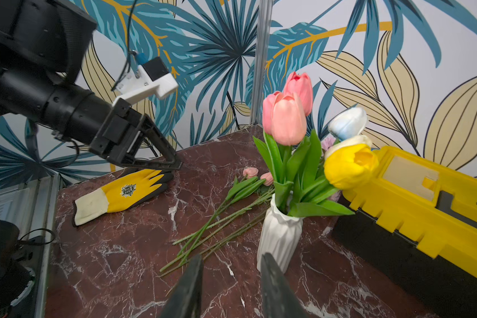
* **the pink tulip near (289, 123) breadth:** 30 millimeters
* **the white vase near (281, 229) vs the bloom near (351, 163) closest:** The bloom
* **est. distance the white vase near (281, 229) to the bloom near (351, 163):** 161 millimeters
